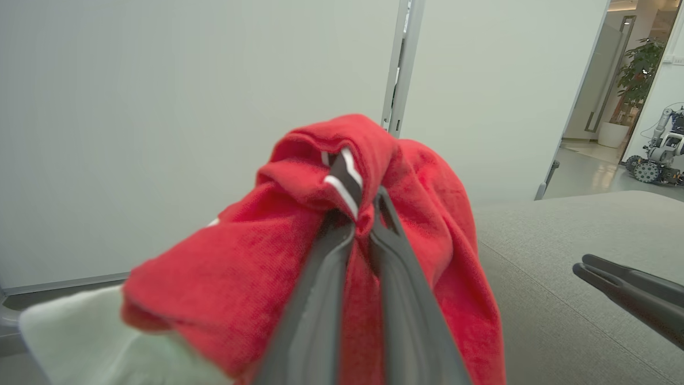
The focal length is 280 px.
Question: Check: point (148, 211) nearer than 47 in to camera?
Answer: yes

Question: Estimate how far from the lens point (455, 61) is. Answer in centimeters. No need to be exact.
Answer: 88 cm

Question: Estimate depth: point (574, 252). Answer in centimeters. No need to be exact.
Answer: 51 cm

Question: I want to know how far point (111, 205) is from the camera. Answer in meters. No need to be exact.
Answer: 0.65 m

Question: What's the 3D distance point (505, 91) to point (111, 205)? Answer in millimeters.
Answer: 1273 mm

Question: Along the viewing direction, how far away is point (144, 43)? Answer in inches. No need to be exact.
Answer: 22 in

